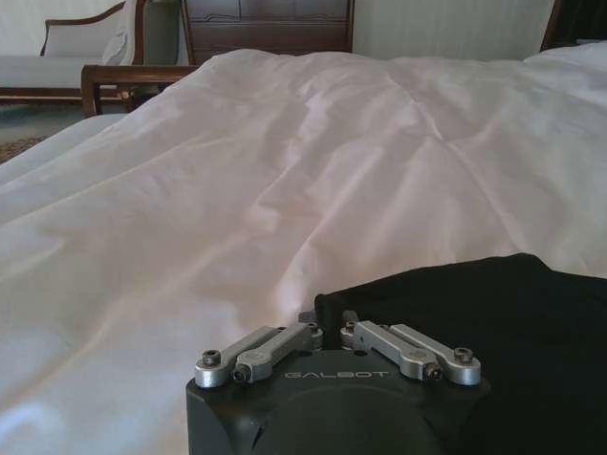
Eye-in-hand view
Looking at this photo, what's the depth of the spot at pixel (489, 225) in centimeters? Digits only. 31.5
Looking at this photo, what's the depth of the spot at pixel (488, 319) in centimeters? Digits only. 22.4
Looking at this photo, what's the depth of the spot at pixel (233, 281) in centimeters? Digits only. 26.1
